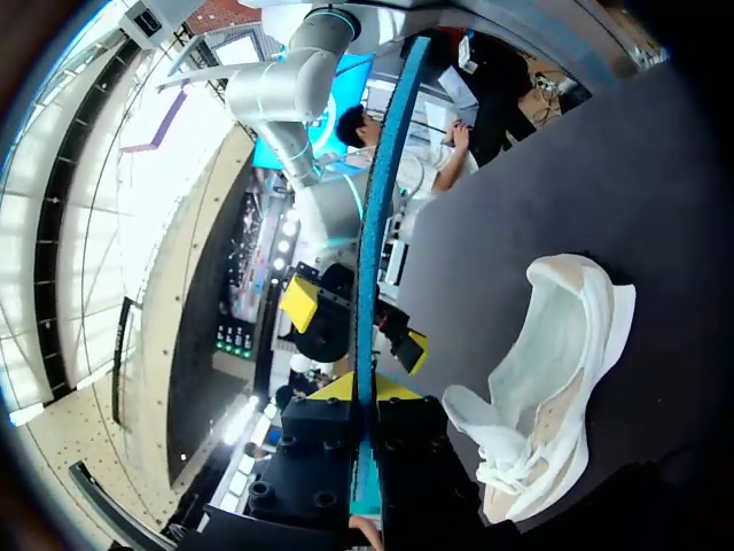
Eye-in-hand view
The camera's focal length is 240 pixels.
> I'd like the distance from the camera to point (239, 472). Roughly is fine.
Approximately 172 in.
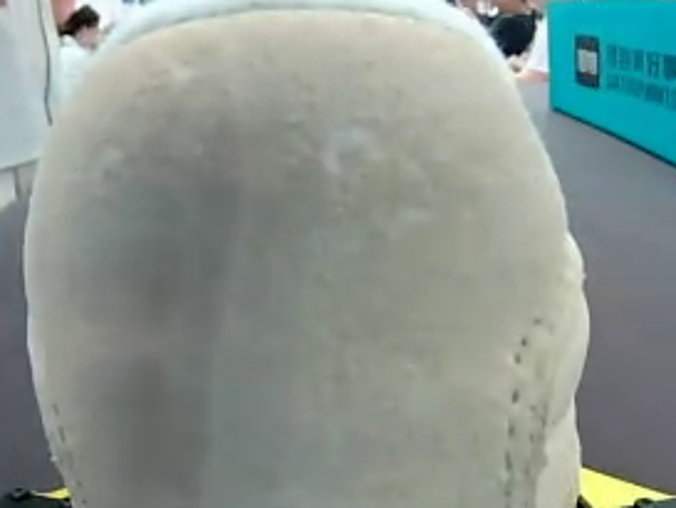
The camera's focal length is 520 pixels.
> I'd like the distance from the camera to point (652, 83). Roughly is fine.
Approximately 15 in.
